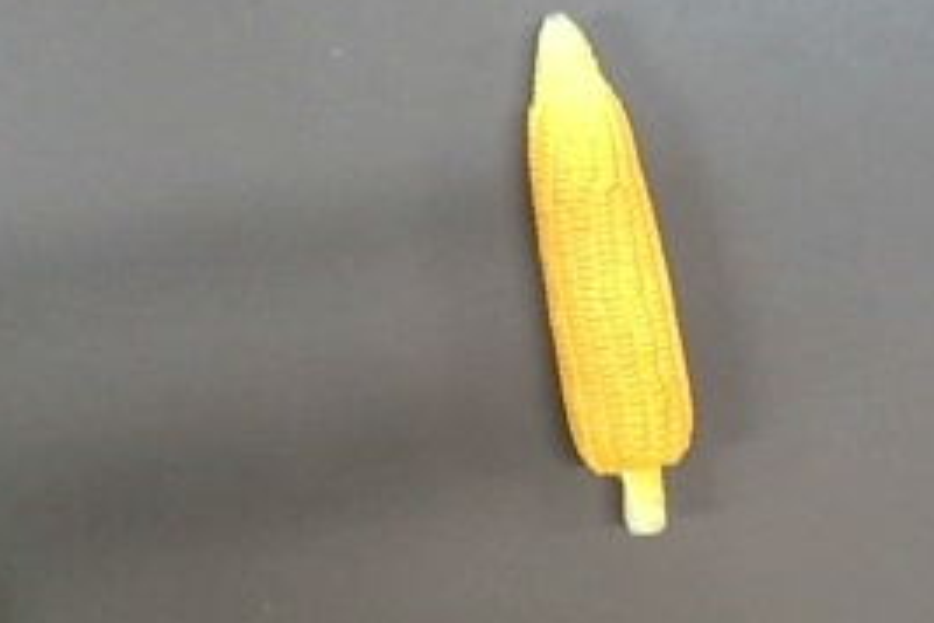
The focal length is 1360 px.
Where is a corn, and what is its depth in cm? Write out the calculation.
Location: (620, 355)
Opposite edges: (564, 17), (649, 532)
Apparent span = √((649 − 564)² + (532 − 17)²) = 522 px
Physical span ≈ 21.2 cm
Depth = focal length × physical span / apparent span = 1360 × 21.2 / 522 = 55.2 cm
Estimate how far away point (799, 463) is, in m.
0.571
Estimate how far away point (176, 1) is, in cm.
54.5
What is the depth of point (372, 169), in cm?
55.5
